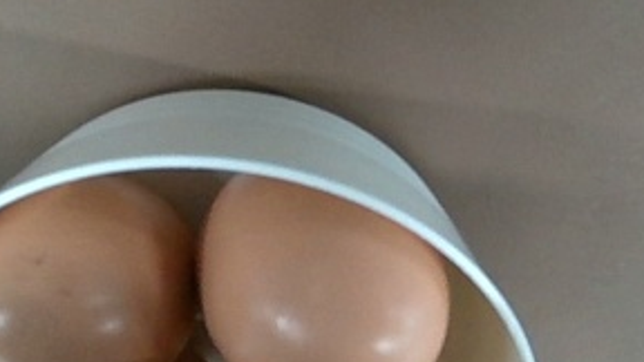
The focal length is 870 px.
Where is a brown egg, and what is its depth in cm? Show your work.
Pixel: (325, 298)
Edge pixels: (199, 253), (437, 355)
Size in the image = √((437 - 199)² + (355 - 253)²) = 259 px
Physical size ≈ 4.3 cm
Distance = focal length × physical size / size in the image = 870 × 4.3 / 259 = 14.4 cm
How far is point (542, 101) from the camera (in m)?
0.169
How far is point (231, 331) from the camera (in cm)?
14.1
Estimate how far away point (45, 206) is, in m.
0.144
